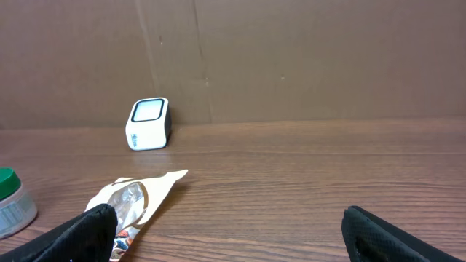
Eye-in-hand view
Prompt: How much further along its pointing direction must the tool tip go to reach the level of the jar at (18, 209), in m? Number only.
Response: 0.188

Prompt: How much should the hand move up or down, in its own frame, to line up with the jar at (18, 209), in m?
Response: down: 0.177

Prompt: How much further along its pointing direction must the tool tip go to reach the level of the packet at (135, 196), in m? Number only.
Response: 0.195

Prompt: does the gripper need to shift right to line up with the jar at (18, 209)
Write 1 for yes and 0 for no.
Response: 0

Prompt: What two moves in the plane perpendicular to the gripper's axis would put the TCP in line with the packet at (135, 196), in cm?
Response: left: 13.9, down: 15.5

